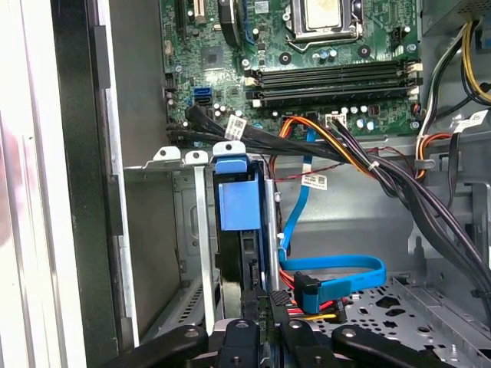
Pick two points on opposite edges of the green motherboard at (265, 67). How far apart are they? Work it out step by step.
True span ≈ 21.7 cm
Endpoints: (164, 67), (389, 67)
Apparent span = 389 - 164 = 225 px
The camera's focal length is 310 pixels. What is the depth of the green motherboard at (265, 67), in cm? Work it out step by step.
Distance from the camera = focal length * true span / apparent span = 310 * 21.7 / 225 = 29.9 cm
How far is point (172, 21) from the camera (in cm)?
30.2
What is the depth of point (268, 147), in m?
0.243
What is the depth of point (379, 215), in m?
0.315
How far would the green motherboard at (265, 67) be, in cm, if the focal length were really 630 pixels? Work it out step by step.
Distance from the camera = focal length * true span / apparent span = 630 * 21.7 / 225 = 60.8 cm
